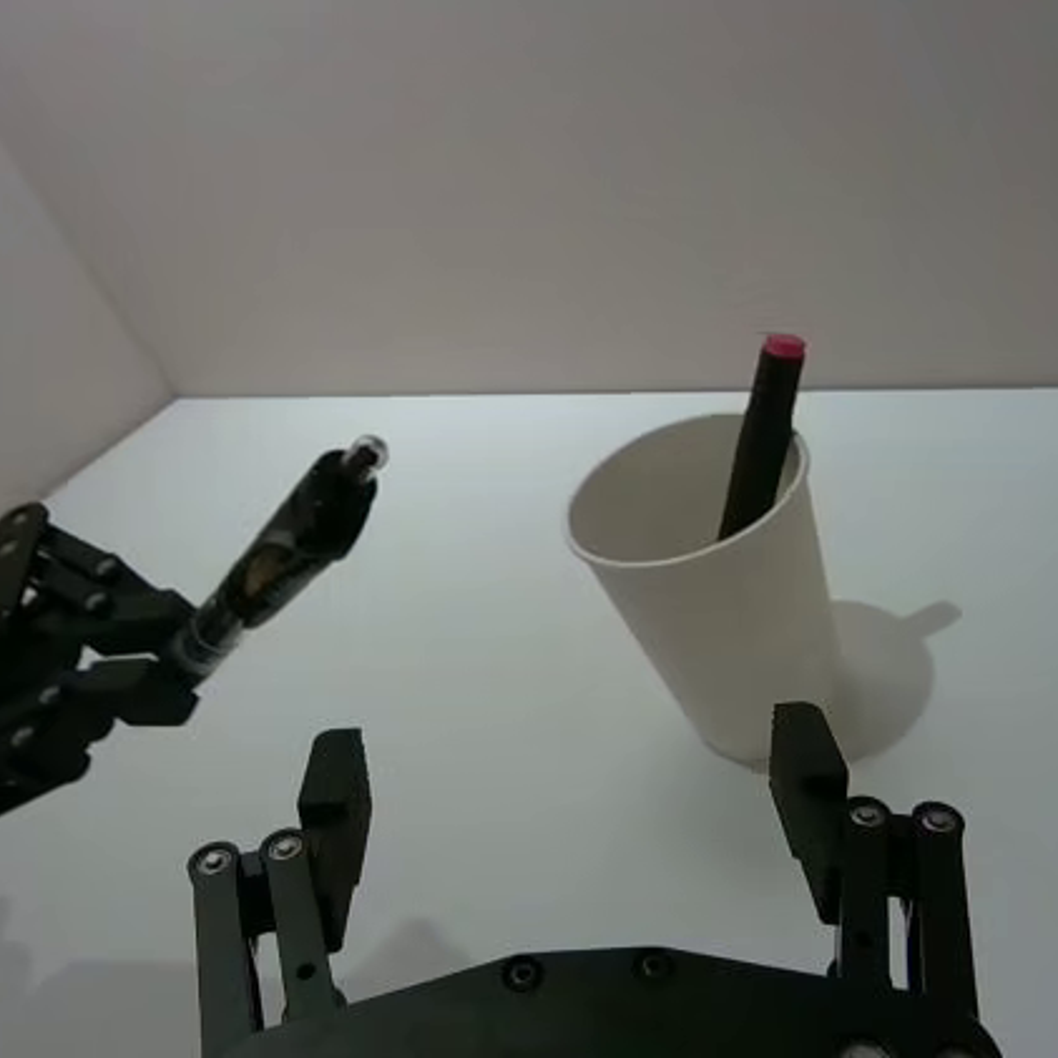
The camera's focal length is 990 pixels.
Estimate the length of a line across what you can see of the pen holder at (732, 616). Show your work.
Actual span ≈ 12.8 cm
Edge pixels: (645, 434), (831, 706)
Span in pixels = √((831 − 645)² + (706 − 434)²) = 330 px
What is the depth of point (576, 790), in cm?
42.0
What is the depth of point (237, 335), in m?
0.892
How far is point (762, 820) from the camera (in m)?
0.372
